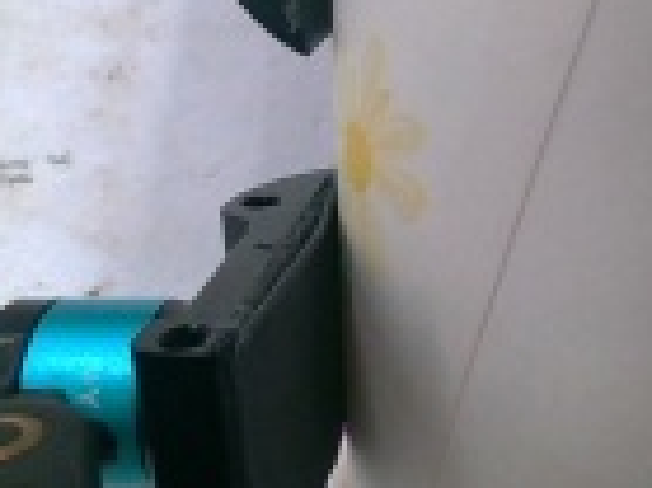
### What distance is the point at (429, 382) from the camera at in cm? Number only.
7.3

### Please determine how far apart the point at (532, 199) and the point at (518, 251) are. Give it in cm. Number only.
0.4

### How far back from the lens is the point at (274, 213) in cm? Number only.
9.0

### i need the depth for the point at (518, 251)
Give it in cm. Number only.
6.5

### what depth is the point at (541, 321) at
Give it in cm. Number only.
6.6

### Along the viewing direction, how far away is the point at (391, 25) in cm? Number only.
6.7

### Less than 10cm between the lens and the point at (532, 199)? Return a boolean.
True

